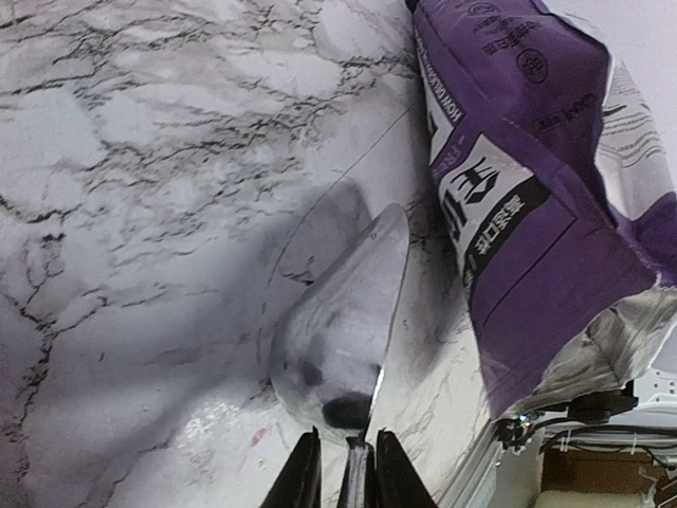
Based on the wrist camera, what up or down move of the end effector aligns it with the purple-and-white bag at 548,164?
Up: 68 millimeters
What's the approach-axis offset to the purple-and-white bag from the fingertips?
Roughly 88 millimeters
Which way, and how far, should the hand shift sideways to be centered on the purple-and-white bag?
Right: 94 millimeters
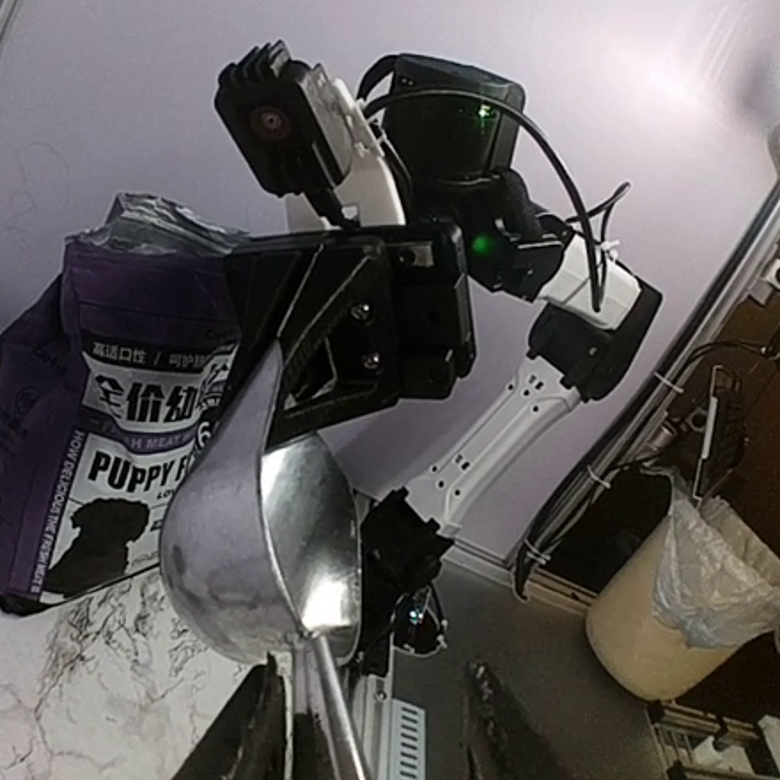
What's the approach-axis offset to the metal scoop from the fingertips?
Roughly 52 millimeters
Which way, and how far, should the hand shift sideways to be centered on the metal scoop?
Left: 28 millimeters
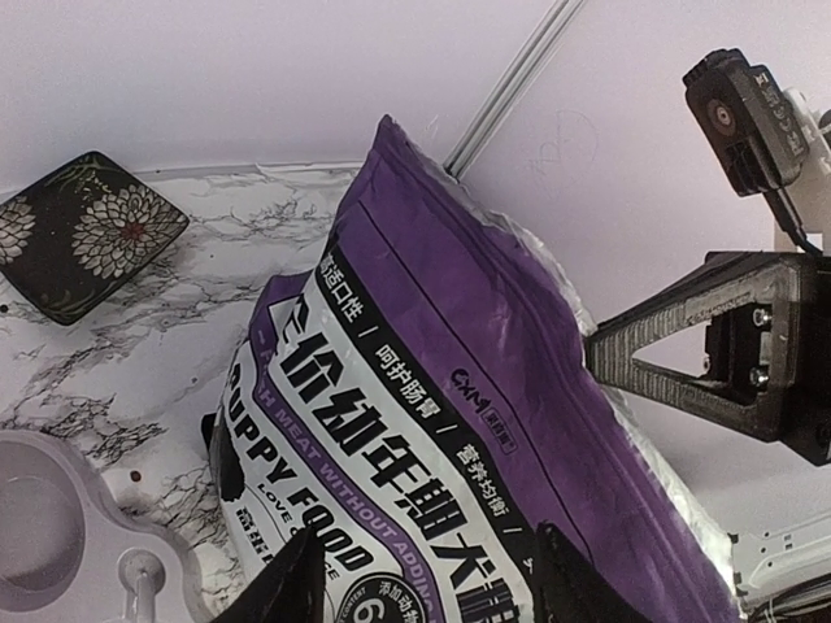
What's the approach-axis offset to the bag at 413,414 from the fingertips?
Roughly 83 millimeters
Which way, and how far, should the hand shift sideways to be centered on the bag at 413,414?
Left: 5 millimeters
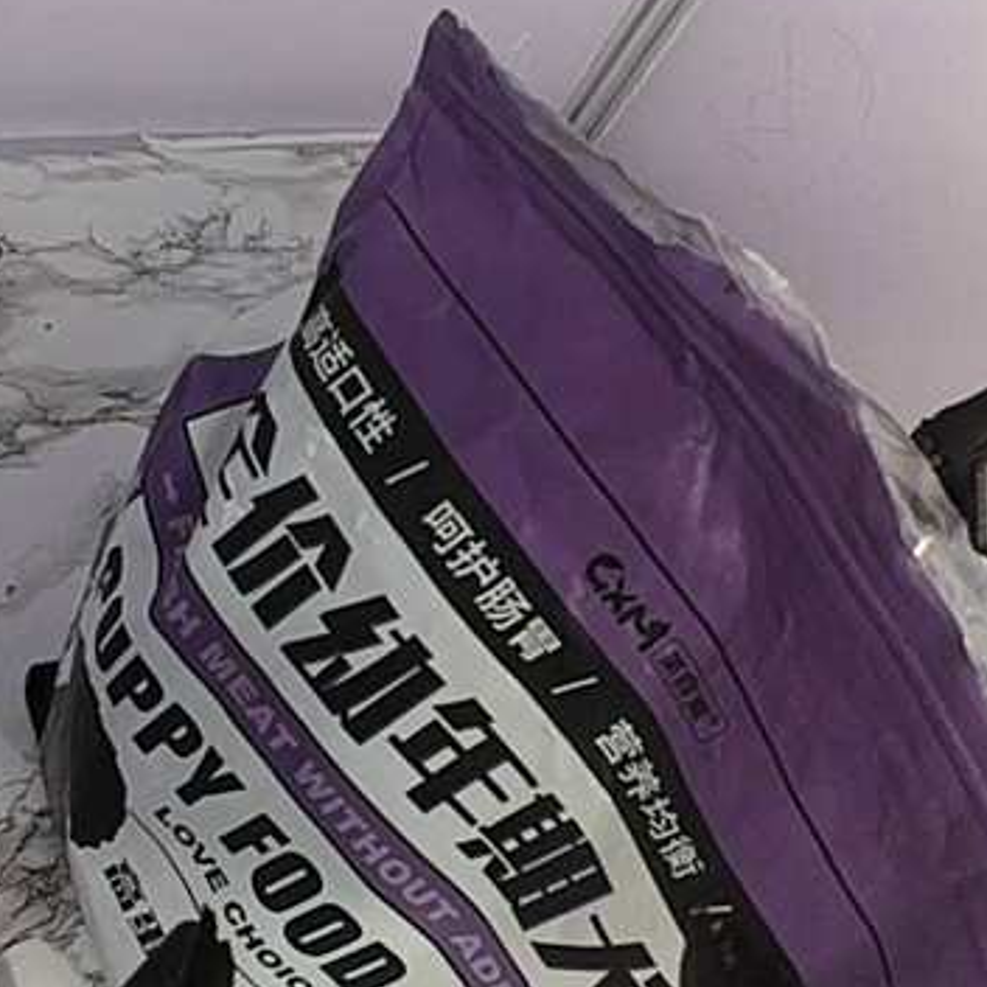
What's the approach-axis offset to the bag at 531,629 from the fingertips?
Roughly 86 millimeters
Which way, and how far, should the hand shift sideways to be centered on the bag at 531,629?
Right: 15 millimeters
